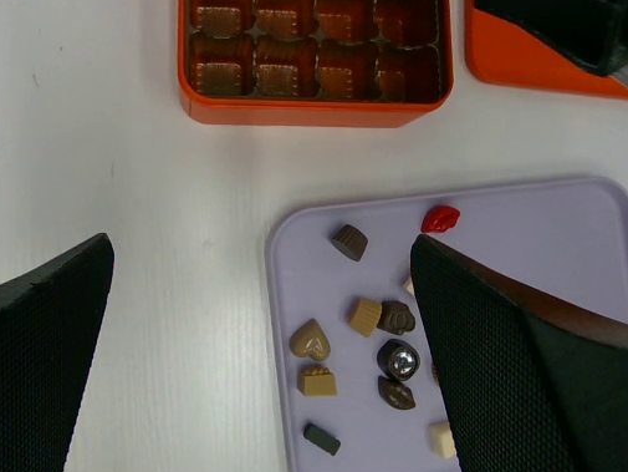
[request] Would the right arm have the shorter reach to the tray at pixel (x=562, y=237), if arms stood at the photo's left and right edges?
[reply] Yes
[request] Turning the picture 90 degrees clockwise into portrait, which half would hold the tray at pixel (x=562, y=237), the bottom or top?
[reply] Bottom
